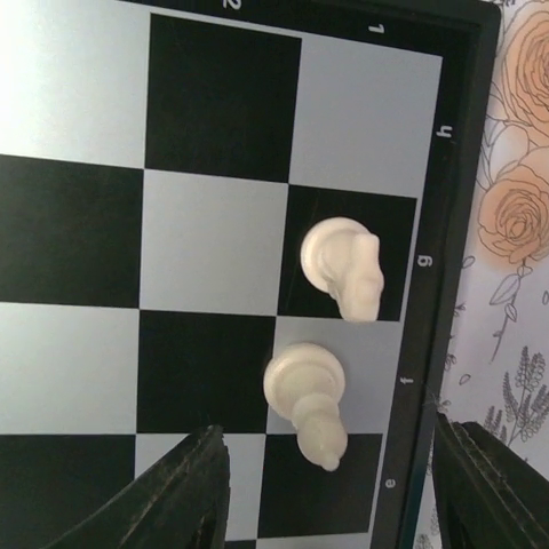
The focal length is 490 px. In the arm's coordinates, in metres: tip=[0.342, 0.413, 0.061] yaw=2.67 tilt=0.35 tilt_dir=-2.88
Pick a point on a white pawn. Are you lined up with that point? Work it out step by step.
White pawn: pixel (303, 382)
Where the gripper would land: (341, 453)
Error right in the image ≈ -0.003 m
Error up in the image ≈ 0.006 m
Image right, in the arm's axes = (cos(yaw), sin(yaw)) = (cos(2.67), sin(2.67)) = (-0.891, 0.454)
Image up, in the arm's axes = (-sin(yaw), cos(yaw)) = (-0.454, -0.891)
Move = error right · image right + error up · image up = -0.003 · (-0.891, 0.454) + 0.006 · (-0.454, -0.891) = (0.000, -0.007) m
Goal = tip + move = (0.342, 0.413) + (0.000, -0.007) = (0.342, 0.406) m
Length of the move = √(0.000² + (-0.007)²) = 0.007 m
Lined up (within 0.02 m)? 0.007 < 0.02, so yes
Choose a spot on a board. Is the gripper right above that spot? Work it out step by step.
Board: pixel (105, 148)
Where the gripper would land: (341, 453)
Error right in the image ≈ -0.043 m
Error up in the image ≈ 0.059 m
Image right, in the arm's axes = (cos(yaw), sin(yaw)) = (cos(2.67), sin(2.67)) = (-0.891, 0.454)
Image up, in the arm's axes = (-sin(yaw), cos(yaw)) = (-0.454, -0.891)
Move = error right · image right + error up · image up = -0.043 · (-0.891, 0.454) + 0.059 · (-0.454, -0.891) = (0.012, -0.072) m
Goal = tip + move = (0.342, 0.413) + (0.012, -0.072) = (0.354, 0.341) m
Length of the move = √(0.012² + (-0.072)²) = 0.073 m
Lined up (within 0.02 m)? 0.073 ≥ 0.02, so no
